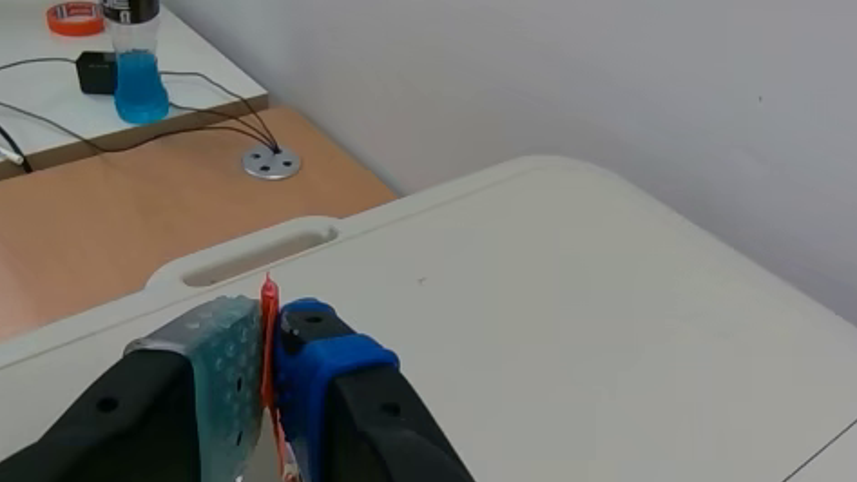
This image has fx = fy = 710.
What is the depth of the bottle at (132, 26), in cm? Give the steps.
Actual size ≈ 6.0 cm
Edge pixels: (107, 29), (157, 24)
Size in pixels = √((157 − 107)² + (29 − 24)²) = 50 px
Depth = focal length × actual size / size in pixels = 710 × 6.0 / 50 = 85.2 cm
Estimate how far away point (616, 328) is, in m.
0.409
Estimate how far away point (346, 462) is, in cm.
9.4
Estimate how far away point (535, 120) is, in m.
0.660
